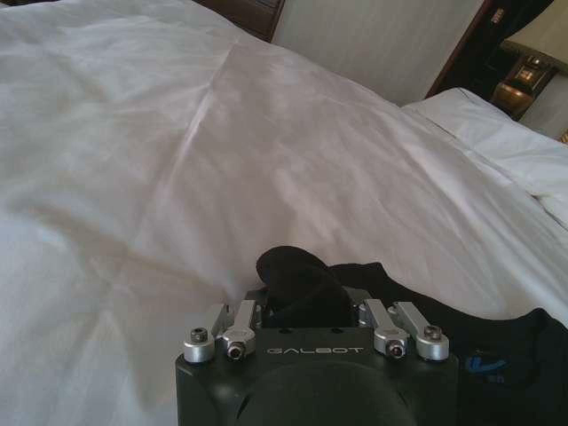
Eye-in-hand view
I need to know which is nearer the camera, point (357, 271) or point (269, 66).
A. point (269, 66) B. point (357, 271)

B

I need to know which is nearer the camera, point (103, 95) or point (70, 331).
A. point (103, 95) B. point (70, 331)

B

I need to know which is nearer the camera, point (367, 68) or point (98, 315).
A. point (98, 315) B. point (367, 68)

A

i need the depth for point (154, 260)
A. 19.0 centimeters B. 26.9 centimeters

A

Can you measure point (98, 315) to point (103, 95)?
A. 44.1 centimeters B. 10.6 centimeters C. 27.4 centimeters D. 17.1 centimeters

C

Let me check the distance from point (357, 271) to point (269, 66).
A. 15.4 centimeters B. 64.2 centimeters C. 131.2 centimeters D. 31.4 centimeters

B

